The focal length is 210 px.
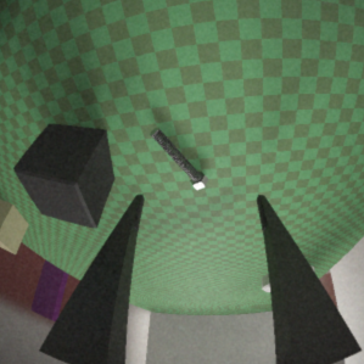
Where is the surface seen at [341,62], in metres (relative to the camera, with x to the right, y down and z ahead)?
(0.071, -0.053, 0.064)

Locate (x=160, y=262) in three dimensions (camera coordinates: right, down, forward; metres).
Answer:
(-0.030, 0.104, 0.259)

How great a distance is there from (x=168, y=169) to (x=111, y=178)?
3.8cm

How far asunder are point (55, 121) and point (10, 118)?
0.04 meters

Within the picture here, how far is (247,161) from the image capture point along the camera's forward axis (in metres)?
0.12

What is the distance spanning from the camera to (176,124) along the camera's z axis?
0.10 m

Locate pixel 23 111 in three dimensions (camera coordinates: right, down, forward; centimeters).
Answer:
(-10.3, -4.1, 10.3)

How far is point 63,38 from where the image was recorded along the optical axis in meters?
0.07

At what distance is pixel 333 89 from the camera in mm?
75

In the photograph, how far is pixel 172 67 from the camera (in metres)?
0.08

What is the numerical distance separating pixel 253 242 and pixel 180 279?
6.79 inches

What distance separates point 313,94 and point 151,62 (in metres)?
0.08

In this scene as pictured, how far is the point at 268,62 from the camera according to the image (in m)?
0.07

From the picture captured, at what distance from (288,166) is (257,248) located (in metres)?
0.12

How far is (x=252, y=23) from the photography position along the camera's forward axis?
61mm

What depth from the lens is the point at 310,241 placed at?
195 mm

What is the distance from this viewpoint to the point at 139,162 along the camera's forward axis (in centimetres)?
12.6
